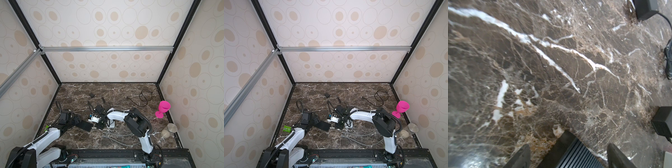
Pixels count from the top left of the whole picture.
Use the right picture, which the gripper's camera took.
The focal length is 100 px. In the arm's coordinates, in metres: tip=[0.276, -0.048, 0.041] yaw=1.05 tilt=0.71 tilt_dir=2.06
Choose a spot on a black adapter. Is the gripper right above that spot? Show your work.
Black adapter: at (666, 121)
Where the gripper would land: (555, 140)
Error right in the picture ~ 0.205 m
Error up in the picture ~ 0.010 m
Picture right, in the arm's axes = (cos(yaw), sin(yaw)) = (cos(1.05), sin(1.05)) = (0.498, 0.867)
Picture up, in the arm's axes = (-sin(yaw), cos(yaw)) = (-0.867, 0.498)
Move = error right * picture right + error up * picture up = 0.205 * (0.498, 0.867) + 0.010 * (-0.867, 0.498) = (0.093, 0.183) m
New position = tip + move = (0.276, -0.048) + (0.093, 0.183) = (0.369, 0.135) m
Distance to move = sqrt(0.093**2 + 0.183**2) = 0.205 m
Lined up (within 0.02 m)? 0.205 >= 0.02, so no
